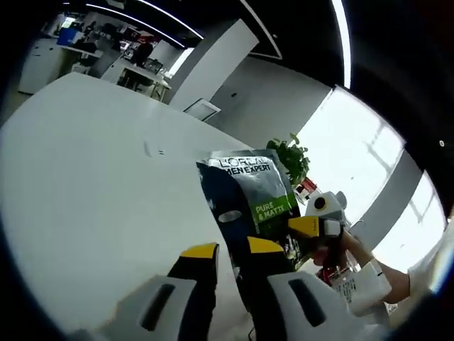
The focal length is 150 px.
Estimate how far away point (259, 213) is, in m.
0.13
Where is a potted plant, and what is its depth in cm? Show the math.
Position in the image: (292, 158)
Edges: (281, 140), (306, 176)
Span in pixels = sqrt((306 - 281)^2 + (176 - 140)^2) = 44 px
Actual span ≈ 28.4 cm
Depth = focal length * actual span / span in pixels = 150 * 28.4 / 44 = 96.8 cm
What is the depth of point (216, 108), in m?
1.18
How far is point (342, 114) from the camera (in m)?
1.89
